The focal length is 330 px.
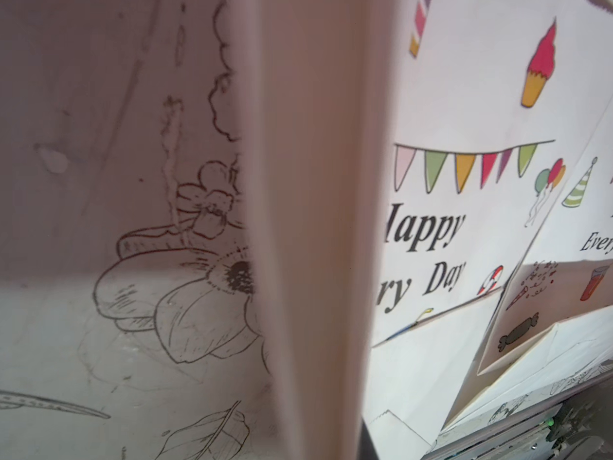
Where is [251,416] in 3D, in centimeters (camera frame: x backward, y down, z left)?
(-15.9, 8.5, 2.6)

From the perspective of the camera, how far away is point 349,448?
75 mm

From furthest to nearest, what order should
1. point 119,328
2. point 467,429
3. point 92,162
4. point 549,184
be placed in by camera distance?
point 467,429 → point 549,184 → point 119,328 → point 92,162

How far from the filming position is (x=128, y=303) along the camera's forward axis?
11.2 centimetres

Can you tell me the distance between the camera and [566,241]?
0.172 metres

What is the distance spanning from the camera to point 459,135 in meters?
0.096

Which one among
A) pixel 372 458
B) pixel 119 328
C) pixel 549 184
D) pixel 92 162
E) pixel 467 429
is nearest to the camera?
pixel 372 458

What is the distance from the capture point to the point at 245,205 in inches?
4.31

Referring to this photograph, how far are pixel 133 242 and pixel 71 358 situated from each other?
44mm

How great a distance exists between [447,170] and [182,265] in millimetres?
91

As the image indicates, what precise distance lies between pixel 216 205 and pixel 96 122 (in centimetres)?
3.5

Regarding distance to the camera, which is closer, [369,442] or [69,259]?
[369,442]

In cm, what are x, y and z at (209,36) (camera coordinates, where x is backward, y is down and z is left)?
(-8.8, -4.6, 2.4)

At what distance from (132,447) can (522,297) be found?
20.7 centimetres

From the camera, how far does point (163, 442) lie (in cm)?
14.5

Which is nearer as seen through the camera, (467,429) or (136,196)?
(136,196)

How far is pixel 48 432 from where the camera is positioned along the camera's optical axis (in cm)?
12.2

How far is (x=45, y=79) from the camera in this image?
0.082 meters

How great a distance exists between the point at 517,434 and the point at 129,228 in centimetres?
44.1

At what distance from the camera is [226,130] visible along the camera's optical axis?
3.91 inches

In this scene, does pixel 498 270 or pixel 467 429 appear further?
pixel 467 429

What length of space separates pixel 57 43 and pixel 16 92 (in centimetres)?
1.4

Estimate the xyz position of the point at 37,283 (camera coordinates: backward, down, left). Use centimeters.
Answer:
(-10.0, 1.4, 7.4)
